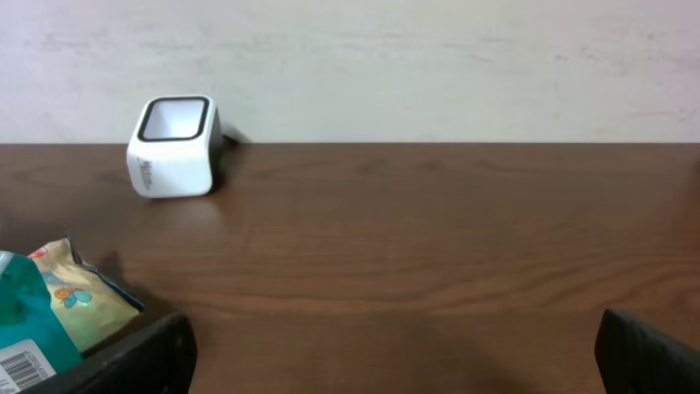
Compared with the yellow snack bag at pixel x=92, y=312, the jaws are further to the right in the image.
The correct sideways move for the gripper to avoid the teal packet at pixel x=38, y=352 is to the right.
